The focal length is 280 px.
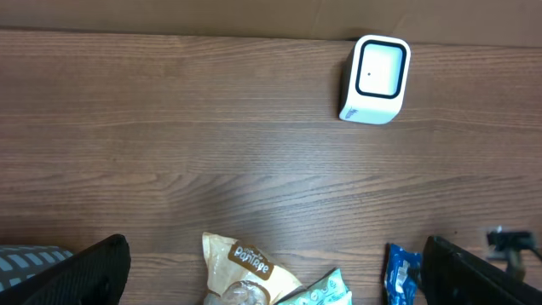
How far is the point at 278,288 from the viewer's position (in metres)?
0.386

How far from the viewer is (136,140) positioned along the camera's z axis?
0.462 m

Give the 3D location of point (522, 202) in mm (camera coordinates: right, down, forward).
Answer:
(440, 87, 476)

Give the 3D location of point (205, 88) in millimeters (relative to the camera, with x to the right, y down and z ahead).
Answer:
(-115, -113, 487)

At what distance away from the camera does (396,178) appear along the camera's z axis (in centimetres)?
47.2

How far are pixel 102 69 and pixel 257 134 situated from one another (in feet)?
0.974

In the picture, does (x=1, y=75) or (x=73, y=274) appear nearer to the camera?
(x=73, y=274)

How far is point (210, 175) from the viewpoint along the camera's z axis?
1.499 ft

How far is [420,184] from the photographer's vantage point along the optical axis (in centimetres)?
47.3

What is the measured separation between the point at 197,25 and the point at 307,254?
0.432m

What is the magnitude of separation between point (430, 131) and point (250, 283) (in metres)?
0.399

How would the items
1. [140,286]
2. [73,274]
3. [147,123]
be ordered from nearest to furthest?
[73,274], [140,286], [147,123]

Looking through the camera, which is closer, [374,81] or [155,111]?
[374,81]

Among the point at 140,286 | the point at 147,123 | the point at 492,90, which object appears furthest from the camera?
the point at 492,90

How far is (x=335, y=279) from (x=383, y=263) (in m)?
0.091

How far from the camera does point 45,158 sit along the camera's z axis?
448mm

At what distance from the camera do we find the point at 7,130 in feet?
1.488

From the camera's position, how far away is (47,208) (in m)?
0.433

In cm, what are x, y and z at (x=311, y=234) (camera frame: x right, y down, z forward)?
(6.5, 13.3, 44.6)

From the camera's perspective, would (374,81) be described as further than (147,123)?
No

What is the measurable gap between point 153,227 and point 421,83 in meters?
0.533

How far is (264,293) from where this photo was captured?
385mm

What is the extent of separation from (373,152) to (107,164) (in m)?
0.448
